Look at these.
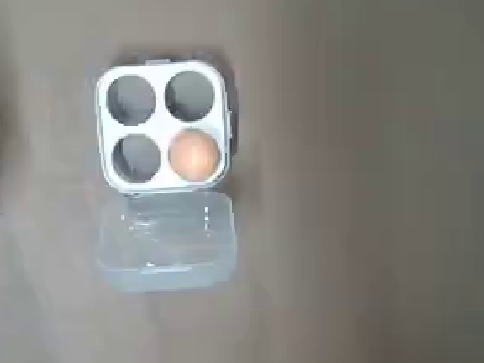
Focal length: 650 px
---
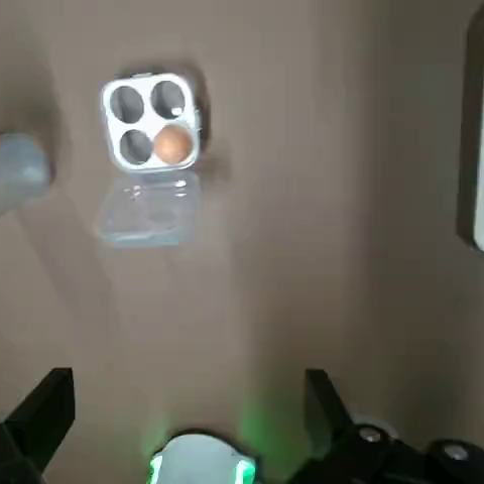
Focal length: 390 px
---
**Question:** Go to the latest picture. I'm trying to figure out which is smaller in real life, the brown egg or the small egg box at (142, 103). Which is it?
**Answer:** brown egg

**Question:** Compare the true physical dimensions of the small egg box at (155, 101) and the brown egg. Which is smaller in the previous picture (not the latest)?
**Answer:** brown egg

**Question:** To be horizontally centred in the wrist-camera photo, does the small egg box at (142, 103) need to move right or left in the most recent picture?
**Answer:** right

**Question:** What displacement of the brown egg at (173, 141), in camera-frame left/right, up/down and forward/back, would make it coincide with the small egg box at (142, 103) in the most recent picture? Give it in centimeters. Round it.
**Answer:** left: 4, up: 5 and forward: 2

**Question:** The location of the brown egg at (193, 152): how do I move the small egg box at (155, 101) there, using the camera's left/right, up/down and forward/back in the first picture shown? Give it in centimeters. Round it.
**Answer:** right: 3, down: 4 and back: 1

